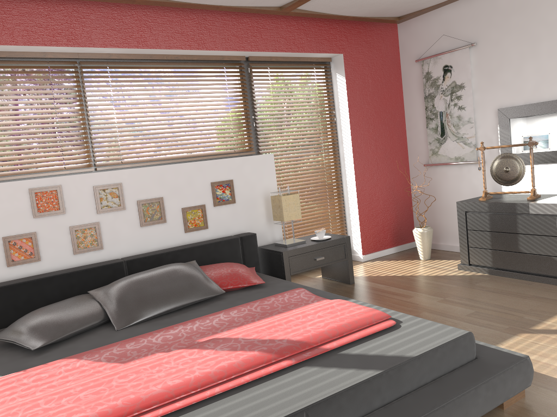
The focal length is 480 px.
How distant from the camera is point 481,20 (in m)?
4.34

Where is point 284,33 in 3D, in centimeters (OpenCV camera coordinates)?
(5, -159, 438)

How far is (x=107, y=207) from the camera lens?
3.49m

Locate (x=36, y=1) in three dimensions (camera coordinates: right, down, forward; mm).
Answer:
(-1651, -1417, 3293)

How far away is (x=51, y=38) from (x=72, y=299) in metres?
1.82

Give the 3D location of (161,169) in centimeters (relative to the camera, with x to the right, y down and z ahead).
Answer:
(-90, -30, 369)

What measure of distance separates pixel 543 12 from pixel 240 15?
2478 mm

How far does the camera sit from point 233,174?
403 centimetres

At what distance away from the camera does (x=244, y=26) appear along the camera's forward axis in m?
4.16

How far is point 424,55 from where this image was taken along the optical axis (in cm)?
492

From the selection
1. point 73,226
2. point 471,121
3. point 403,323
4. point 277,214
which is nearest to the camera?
point 403,323

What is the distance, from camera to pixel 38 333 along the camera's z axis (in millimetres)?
2531

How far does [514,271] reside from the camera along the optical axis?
3839mm

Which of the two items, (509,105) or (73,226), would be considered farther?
(509,105)

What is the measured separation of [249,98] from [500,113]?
226 centimetres

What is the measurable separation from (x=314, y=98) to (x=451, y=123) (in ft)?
4.50

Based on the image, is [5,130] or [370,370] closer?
[370,370]

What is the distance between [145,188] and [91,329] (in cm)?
122

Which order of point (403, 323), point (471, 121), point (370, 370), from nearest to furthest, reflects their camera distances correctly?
point (370, 370)
point (403, 323)
point (471, 121)

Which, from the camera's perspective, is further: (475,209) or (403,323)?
(475,209)

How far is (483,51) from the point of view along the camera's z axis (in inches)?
172

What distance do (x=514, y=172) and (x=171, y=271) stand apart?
284 cm

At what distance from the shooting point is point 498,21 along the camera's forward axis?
421 cm
